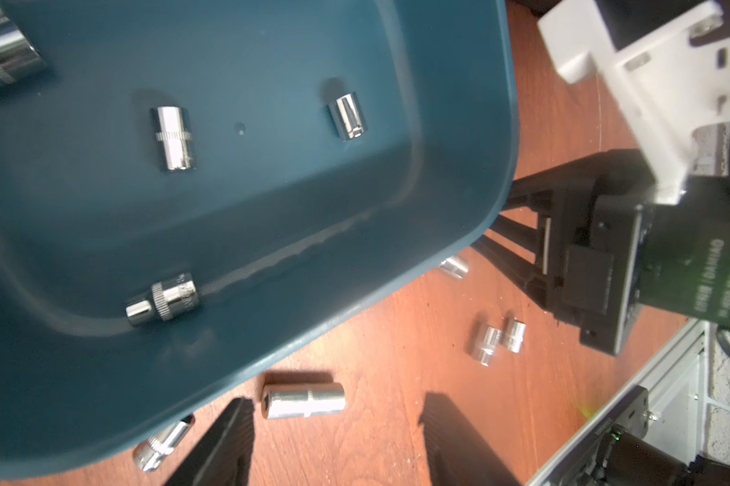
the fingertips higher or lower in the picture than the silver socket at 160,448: higher
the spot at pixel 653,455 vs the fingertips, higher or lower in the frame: lower
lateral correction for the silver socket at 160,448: left
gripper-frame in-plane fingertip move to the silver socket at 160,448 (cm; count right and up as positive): [-8.7, -6.7]
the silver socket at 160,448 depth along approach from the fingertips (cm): 2.5
